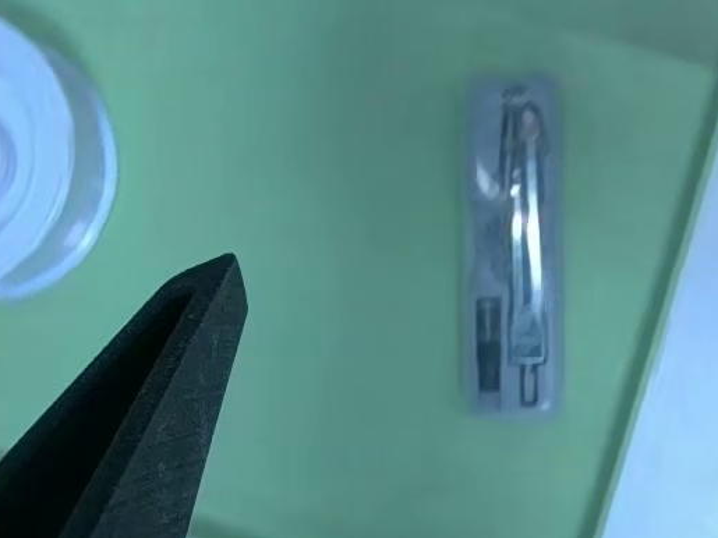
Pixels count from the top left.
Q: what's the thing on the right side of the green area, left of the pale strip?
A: a metal tool in clear packaging
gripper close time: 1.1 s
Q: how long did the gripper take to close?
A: The gripper took 1.1 s to close.
Q: Based on this photo, what's the distance between the point at 276,31 and the point at 537,130 (millimetres)?
A: 111 mm
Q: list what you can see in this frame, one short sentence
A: There's a round white and clear plastic item, a packaged metal tool, a black gripper finger and a pale strip on the right edge.
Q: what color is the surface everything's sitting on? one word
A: Green
